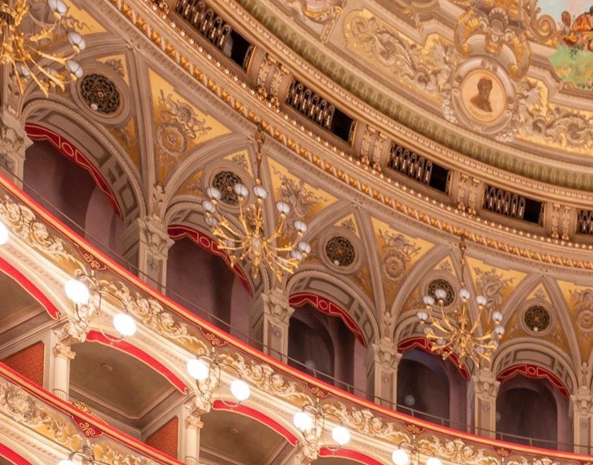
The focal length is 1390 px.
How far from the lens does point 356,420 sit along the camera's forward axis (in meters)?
34.9

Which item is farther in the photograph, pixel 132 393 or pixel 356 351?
pixel 356 351

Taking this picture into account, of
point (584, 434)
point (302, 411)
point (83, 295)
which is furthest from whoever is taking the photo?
point (584, 434)

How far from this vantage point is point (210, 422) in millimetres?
33470

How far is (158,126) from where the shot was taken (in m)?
33.2

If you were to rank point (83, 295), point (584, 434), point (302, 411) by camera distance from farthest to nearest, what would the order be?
point (584, 434), point (302, 411), point (83, 295)

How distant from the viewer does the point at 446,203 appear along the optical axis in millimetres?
38707

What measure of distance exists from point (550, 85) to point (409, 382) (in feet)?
30.6

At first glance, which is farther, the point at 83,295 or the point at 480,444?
the point at 480,444

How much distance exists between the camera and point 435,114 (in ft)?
126

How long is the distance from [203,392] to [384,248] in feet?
29.5

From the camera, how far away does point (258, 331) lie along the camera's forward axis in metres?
35.1

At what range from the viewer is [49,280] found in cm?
2741

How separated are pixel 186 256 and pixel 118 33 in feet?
20.2

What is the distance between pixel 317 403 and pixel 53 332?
8.37 meters

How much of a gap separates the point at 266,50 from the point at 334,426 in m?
9.47

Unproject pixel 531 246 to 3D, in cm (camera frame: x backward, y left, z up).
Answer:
(-3962, -670, -39)

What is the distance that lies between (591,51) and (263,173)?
10.9m

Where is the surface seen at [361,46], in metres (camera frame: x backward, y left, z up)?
(-36.82, -1.71, 4.87)

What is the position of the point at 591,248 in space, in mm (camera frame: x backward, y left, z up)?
(-40074, -8517, -472)

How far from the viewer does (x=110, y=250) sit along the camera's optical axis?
32.8 meters

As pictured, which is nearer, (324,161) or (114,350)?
(114,350)

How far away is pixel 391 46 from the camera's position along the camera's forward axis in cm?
3732
